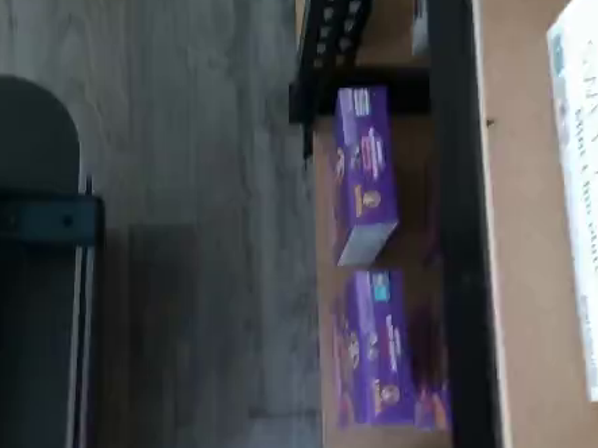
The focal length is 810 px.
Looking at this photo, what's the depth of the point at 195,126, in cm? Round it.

109 centimeters.

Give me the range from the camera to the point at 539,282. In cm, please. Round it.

30 centimeters.

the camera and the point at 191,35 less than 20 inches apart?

No.

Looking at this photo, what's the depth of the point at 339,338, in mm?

859 millimeters.

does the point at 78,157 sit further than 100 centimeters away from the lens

No.

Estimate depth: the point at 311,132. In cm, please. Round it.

107 centimeters.

